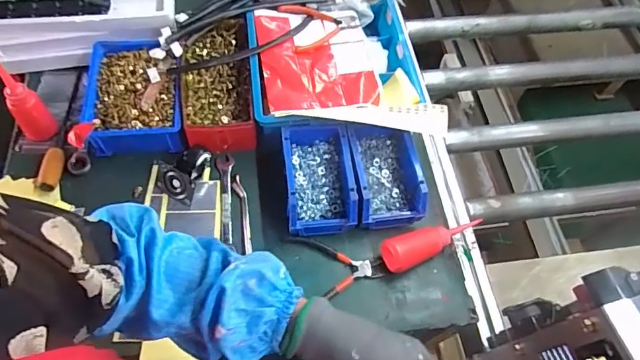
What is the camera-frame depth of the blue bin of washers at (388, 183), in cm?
69.4
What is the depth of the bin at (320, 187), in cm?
68.4
